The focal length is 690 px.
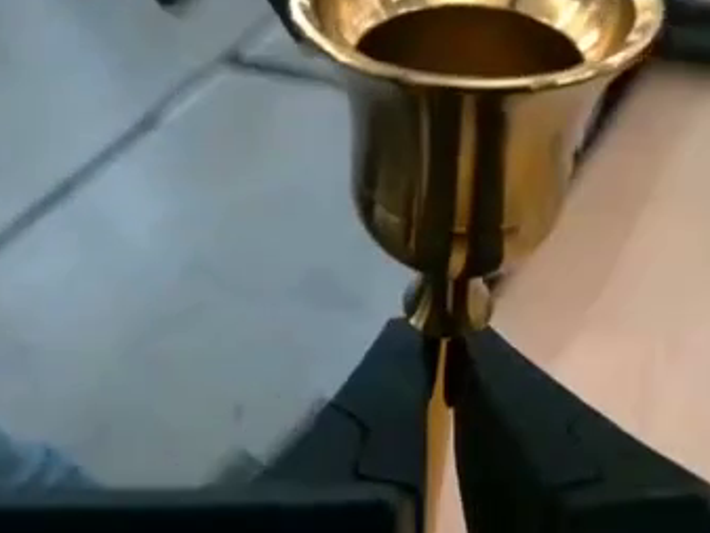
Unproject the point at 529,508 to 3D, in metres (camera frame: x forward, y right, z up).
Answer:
(0.066, 0.017, -0.023)

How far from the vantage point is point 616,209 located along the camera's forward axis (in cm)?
40.0

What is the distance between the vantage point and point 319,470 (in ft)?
0.204

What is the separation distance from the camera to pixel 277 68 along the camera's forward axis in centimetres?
232.9

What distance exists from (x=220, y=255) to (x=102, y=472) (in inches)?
22.98

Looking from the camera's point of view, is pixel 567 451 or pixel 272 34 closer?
pixel 567 451

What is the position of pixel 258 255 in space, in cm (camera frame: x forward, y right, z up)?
(170.2, -23.7, 2.7)

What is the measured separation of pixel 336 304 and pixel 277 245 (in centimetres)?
27.0

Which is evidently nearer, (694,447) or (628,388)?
(694,447)

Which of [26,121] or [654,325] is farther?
[26,121]

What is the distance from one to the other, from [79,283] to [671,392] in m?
1.703

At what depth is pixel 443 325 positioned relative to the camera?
3.79 inches

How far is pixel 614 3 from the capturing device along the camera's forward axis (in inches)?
3.23

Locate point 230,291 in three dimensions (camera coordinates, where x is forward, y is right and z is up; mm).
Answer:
(1642, -293, -59)

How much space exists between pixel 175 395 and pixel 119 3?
2.178 metres

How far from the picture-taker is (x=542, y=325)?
1.168 ft

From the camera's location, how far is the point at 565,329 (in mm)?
351

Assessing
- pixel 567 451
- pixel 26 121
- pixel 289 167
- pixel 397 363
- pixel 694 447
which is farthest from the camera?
pixel 26 121

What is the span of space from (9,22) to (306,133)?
191.2cm

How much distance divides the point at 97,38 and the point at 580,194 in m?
2.785

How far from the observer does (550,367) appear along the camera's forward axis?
338 mm

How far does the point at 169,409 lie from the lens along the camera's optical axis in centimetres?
144.4

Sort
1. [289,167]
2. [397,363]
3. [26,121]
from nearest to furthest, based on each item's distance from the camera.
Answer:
1. [397,363]
2. [289,167]
3. [26,121]
